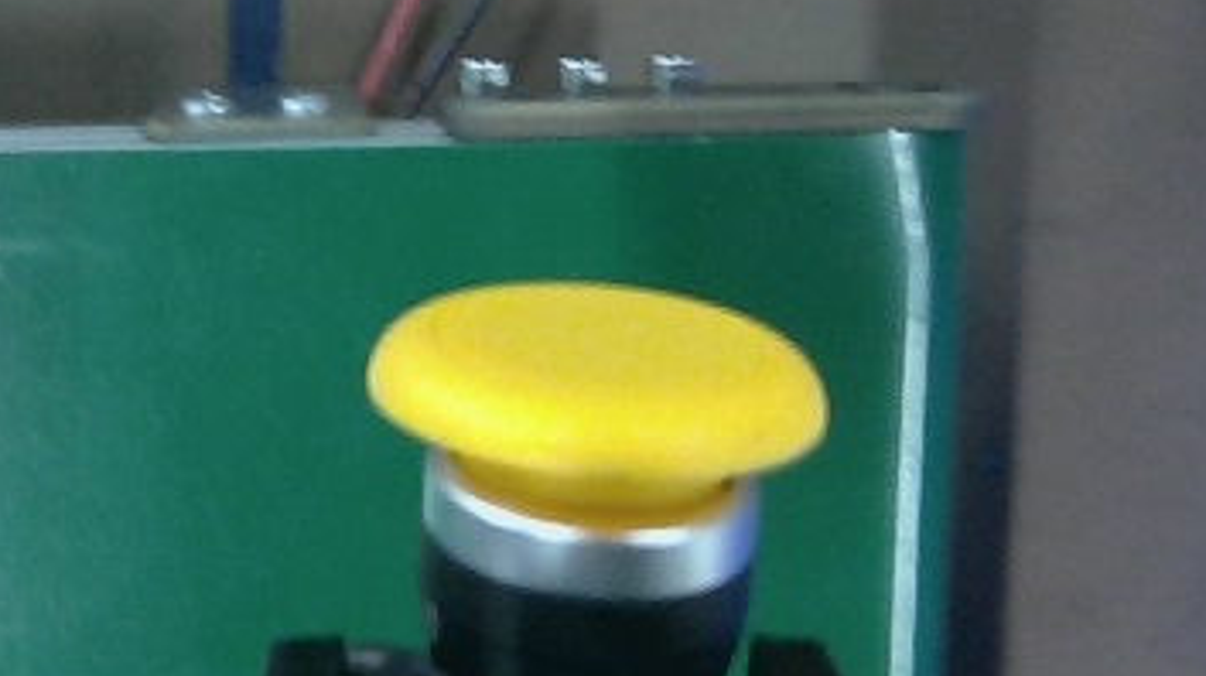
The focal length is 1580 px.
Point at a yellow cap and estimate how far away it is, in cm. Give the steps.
Location: (606, 404)
Edges: (377, 404), (825, 404)
Apparent size = 825 - 377 = 448 px
Real size ≈ 4.3 cm
Distance from the camera = focal length · real size / apparent size = 1580 · 4.3 / 448 = 15.2 cm
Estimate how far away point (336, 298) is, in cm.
23.5
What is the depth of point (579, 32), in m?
0.30
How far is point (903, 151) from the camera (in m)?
0.24
